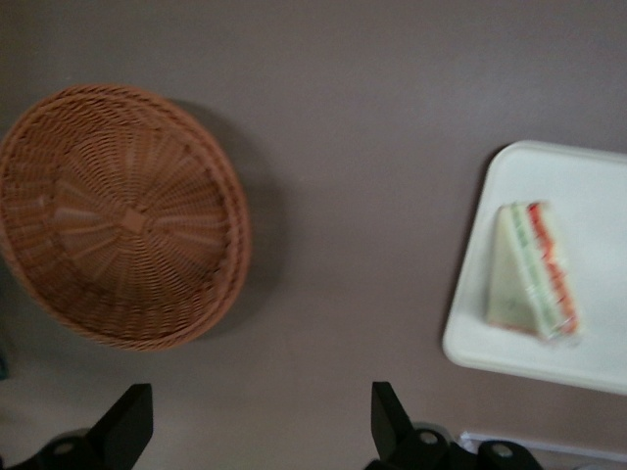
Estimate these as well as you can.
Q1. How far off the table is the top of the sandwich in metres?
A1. approx. 0.036 m

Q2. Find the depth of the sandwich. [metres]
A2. approx. 0.406 m

